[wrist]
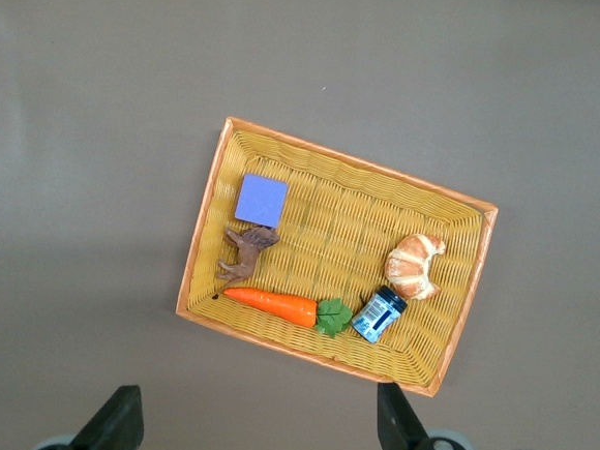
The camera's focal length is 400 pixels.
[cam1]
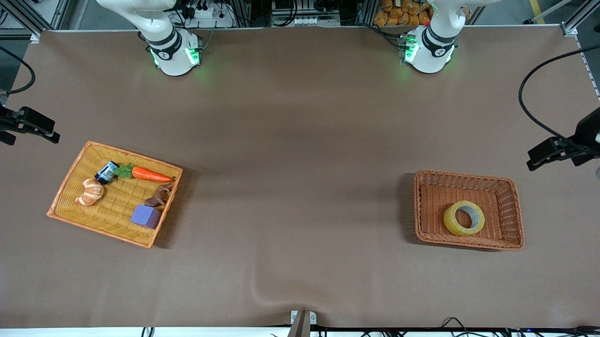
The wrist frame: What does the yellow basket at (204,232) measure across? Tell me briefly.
It's about 388 mm across.
